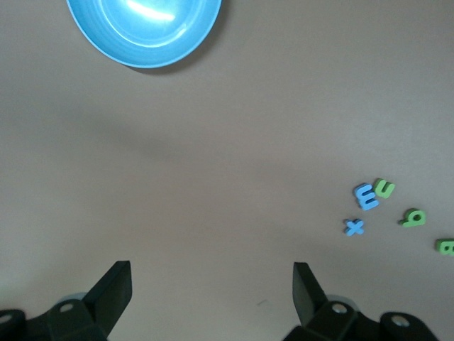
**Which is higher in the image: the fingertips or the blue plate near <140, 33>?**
the blue plate near <140, 33>

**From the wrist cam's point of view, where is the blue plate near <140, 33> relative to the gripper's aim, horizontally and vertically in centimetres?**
left 10.7 cm / up 22.9 cm

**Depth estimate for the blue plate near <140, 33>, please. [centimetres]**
36.2 cm

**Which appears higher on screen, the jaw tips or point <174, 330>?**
the jaw tips

